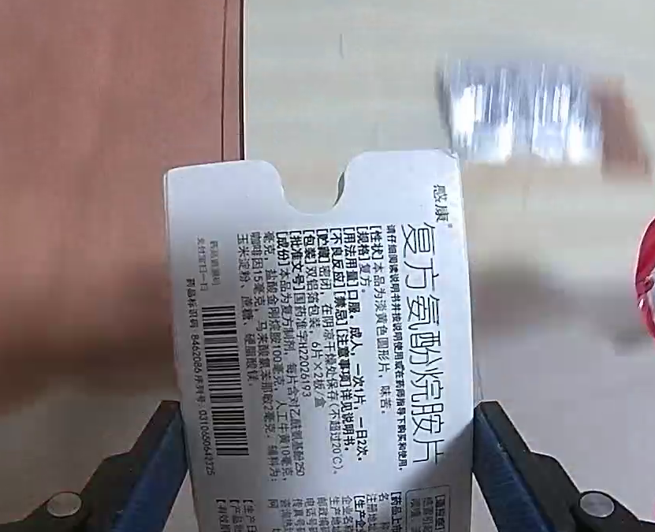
Prompt: Of the two, point x=429, y=122 and point x=200, y=420, which is closest to the camera?
Response: That's point x=200, y=420.

Prompt: Nearer to camera: point x=422, y=169, or point x=282, y=152?
Response: Point x=422, y=169 is nearer the lens.

Prompt: Please tell me the depth of point x=319, y=90 as seen from the camera. Answer in centimetres. No need to be exact.
Response: 31 cm, roughly.

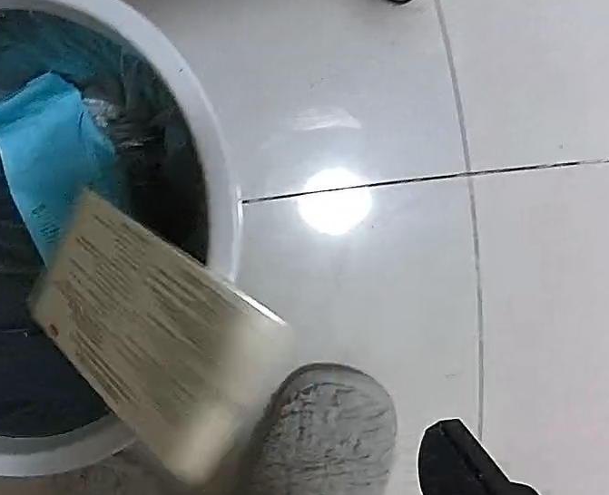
Prompt: Please tell me the depth of point x=541, y=40 as seen from the camera. Answer in centimetres. No need to be exact.
Response: 51 cm, roughly.

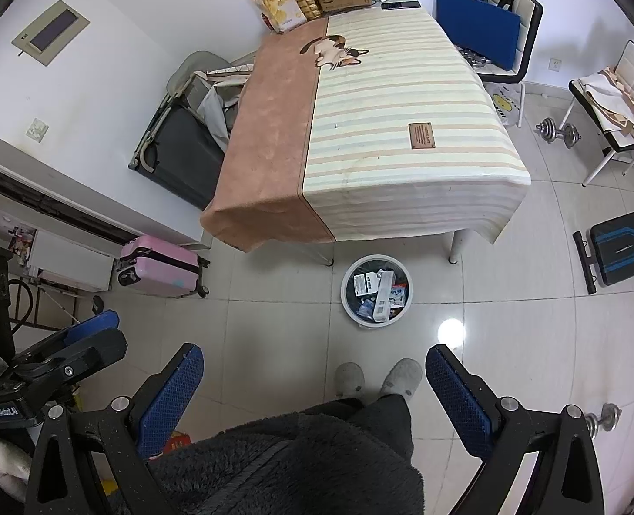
Prompt: Please tell me the depth of point x=108, y=152 as seen from the camera. Answer in centimetres. No need to be exact.
Response: 90 cm, roughly.

